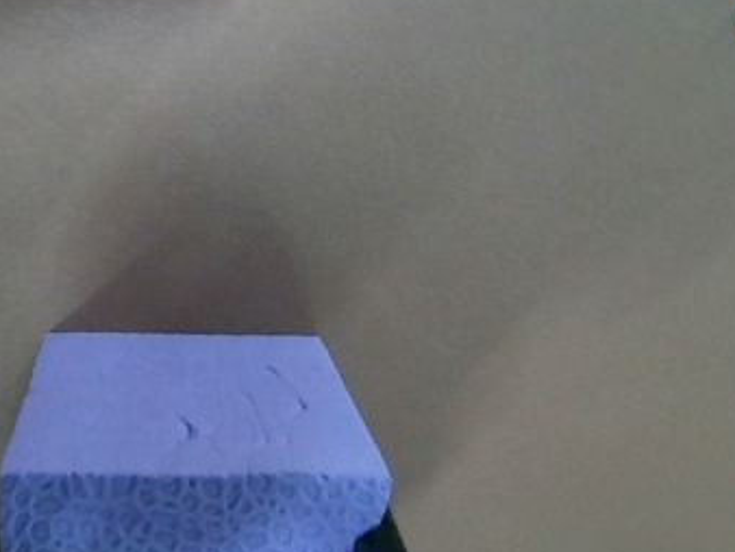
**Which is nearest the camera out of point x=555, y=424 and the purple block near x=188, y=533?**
The purple block near x=188, y=533 is nearer the lens.

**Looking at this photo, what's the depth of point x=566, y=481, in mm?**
It's 214 millimetres away.

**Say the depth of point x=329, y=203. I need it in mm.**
It's roughly 180 millimetres from the lens.

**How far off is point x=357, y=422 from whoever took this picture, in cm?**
Somewhere near 15.4 centimetres.

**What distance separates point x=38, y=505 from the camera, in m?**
Around 0.123 metres.

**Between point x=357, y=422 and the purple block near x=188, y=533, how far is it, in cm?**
Roughly 3.7 centimetres in a straight line.

